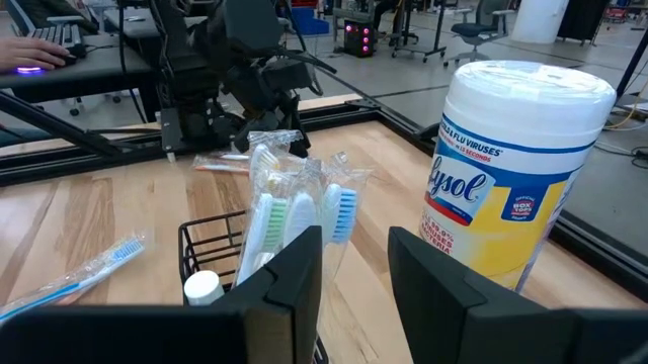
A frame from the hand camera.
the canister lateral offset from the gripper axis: right: 12.1 cm
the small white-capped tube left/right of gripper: left
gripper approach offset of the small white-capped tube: 7.9 cm
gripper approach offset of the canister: 11.6 cm
